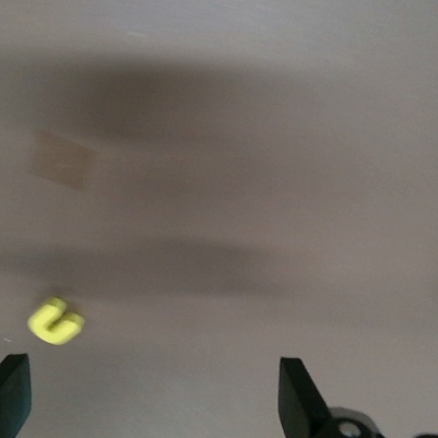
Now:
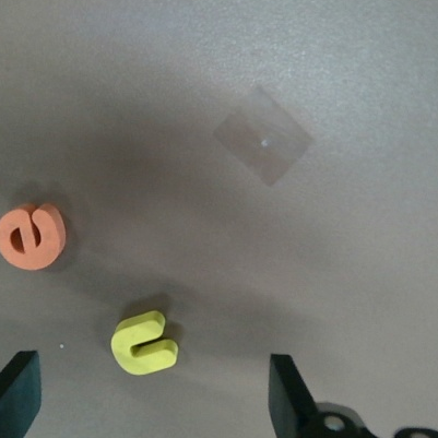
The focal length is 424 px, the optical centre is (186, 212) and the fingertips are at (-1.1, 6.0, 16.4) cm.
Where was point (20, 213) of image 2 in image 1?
out of view
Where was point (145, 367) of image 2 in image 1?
[61, 337]
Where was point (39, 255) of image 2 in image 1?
out of view
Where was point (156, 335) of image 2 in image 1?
[58, 314]
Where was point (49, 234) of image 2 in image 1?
out of view
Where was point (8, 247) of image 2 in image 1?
out of view
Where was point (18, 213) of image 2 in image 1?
out of view
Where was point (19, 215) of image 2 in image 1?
out of view
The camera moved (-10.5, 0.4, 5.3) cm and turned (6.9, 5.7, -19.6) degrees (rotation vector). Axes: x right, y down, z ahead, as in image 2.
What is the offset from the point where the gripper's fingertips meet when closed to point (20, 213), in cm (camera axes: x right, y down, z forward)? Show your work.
Match in image 1: out of view, so can't triangulate
Depth ≈ 16.0 cm
Right of the camera = (x − centre x) × depth ÷ focal length = (20 − 186) × 16.0 ÷ 424 = -6.3 cm
Down from the camera = (y − centre y) × depth ÷ focal length = (213 − 212) × 16.0 ÷ 424 = 0.0 cm
From the fingertips = (right, down, depth) − fingertips = (-6.3, 0.0, 16.0) − (-1.1, 6.0, 16.4) = (-5.2, -6.0, -0.4) cm
Between the fingers? no
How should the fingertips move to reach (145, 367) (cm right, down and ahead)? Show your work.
Match in image 1: (61, 337)
Lens distortion: small
Corrected for the turn = (61, 337) rotated by (-6.9, -5.7, 19.6) degrees = (-39, 339)
Parallax in x = -39 − 145 = -184 px
Pixels from centre = -39 − 186 = -225 px
Depth = (focal length × move right − pixels from centre × move ahead) ÷ parallax = (424 × (-10.5) − (-225) × 5.3) ÷ (-184) = (-4452 − (-1192.5)) ÷ (-184) = -3259.5 ÷ (-184) = 17.7 cm
Right of the camera = (x − centre x) × depth ÷ focal length = (145 − 186) × 17.7 ÷ 424 = -1.7 cm
Down from the camera = (y − centre y) × depth ÷ focal length = (367 − 212) × 17.7 ÷ 424 = 6.5 cm
From the fingertips = (right, down, depth) − fingertips = (-1.7, 6.5, 17.7) − (-1.1, 6.0, 16.4) = (-0.6, 0.5, 1.3) cm
Between the fingers? maybe
